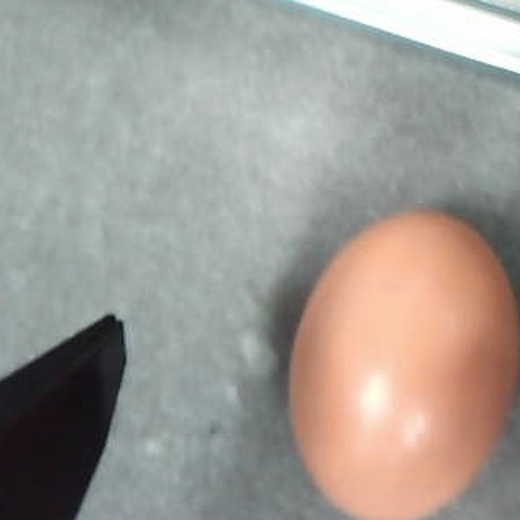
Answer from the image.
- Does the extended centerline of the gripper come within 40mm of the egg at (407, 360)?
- yes
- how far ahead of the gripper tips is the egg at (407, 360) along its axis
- It's 6mm.
